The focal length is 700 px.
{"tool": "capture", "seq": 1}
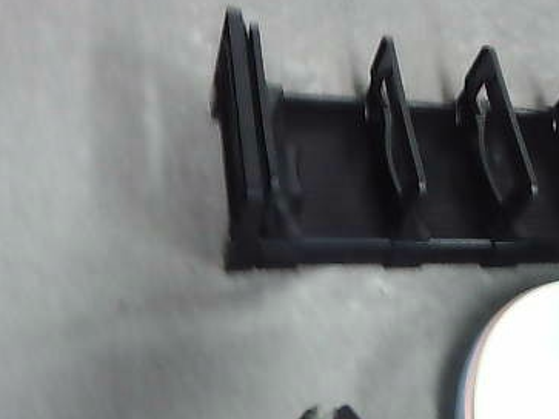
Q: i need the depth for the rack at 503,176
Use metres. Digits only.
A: 0.431
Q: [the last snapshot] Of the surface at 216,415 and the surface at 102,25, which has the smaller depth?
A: surface at 216,415
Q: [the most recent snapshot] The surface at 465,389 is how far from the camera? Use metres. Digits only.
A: 0.362
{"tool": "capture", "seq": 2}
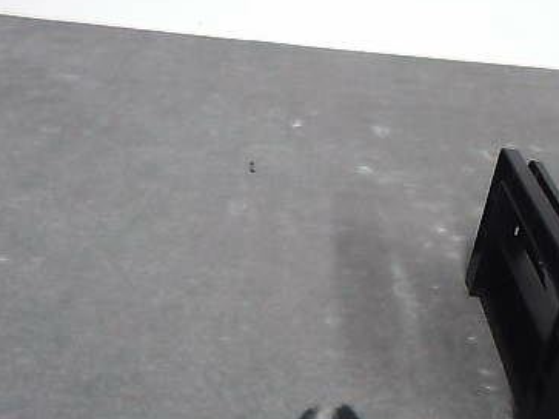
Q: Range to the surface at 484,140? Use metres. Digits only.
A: 0.539
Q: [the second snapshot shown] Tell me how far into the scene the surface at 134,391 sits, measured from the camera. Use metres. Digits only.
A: 0.283
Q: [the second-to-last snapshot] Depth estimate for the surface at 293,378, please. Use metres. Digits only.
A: 0.367
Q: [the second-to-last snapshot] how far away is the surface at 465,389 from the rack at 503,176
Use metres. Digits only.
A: 0.141
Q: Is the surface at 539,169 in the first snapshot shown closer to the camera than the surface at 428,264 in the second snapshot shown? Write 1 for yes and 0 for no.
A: 0
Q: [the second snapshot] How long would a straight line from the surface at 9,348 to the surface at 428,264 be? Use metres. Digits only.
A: 0.214
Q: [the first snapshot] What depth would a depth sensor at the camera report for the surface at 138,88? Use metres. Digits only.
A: 0.450
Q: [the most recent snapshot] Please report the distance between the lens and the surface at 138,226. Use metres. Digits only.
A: 0.395
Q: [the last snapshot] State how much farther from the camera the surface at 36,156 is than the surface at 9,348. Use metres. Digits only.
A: 0.161
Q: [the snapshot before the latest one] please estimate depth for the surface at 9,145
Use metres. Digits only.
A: 0.410
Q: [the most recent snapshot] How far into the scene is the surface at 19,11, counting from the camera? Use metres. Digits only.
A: 0.709
